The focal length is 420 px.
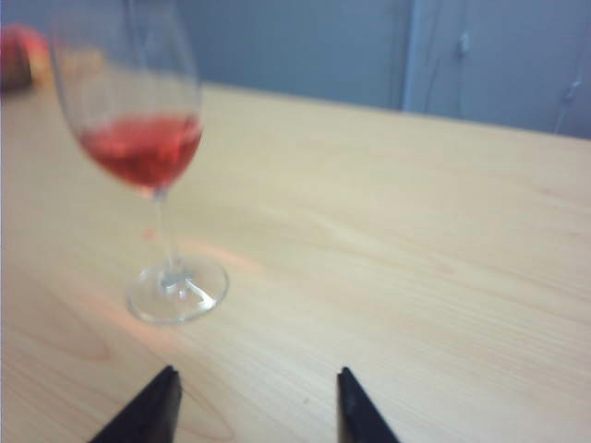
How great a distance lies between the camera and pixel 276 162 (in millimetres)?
540

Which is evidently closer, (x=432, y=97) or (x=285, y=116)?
(x=285, y=116)

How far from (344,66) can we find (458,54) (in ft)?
1.617

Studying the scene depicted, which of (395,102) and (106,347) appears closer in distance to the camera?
(106,347)

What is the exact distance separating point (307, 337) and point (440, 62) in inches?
66.97

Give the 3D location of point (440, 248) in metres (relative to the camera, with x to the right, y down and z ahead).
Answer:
(0.124, 0.025, 0.375)

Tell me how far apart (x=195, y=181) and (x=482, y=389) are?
14.56 inches

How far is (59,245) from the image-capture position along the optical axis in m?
0.385

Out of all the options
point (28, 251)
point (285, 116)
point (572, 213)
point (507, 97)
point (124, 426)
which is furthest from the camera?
point (507, 97)

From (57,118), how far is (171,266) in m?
0.505

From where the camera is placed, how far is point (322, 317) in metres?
0.302

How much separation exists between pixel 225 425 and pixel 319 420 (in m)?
0.052

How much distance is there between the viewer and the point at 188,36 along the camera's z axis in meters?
2.234

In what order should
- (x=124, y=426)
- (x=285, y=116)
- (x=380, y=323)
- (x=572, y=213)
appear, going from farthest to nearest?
(x=285, y=116)
(x=572, y=213)
(x=380, y=323)
(x=124, y=426)

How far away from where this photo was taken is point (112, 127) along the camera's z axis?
224 millimetres

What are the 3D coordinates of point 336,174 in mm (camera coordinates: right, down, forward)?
(43, -55, 508)

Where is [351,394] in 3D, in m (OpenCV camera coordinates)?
(0.011, 0.037, 0.090)

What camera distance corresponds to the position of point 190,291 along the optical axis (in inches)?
12.91

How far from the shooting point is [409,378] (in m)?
0.258

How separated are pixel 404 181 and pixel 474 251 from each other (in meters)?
0.145

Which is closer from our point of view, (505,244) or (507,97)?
(505,244)

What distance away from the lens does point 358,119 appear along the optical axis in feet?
2.256

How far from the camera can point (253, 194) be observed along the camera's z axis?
1.535 feet
